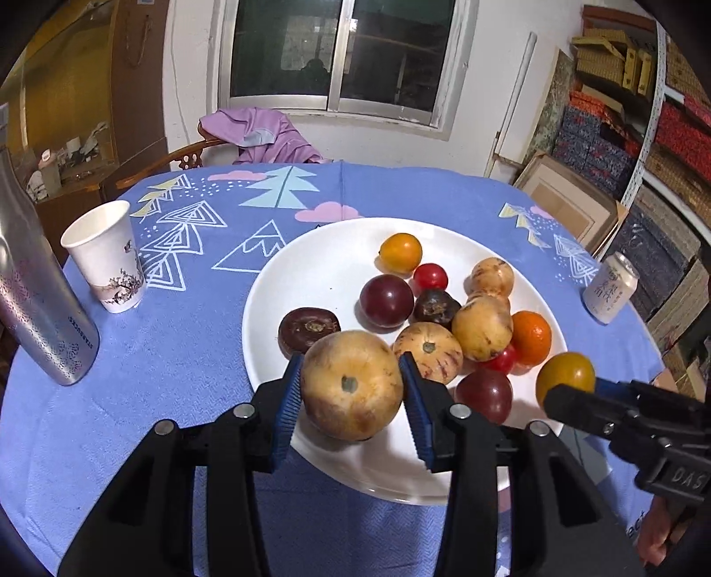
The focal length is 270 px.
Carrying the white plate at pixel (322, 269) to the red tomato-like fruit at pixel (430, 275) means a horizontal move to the right in the frame.
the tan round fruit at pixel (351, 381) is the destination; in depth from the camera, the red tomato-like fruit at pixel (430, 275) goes closer
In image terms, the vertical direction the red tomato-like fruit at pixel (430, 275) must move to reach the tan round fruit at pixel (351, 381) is down.
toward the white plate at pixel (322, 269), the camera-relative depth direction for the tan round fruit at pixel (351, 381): farther
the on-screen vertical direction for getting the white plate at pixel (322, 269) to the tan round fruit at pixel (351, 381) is down
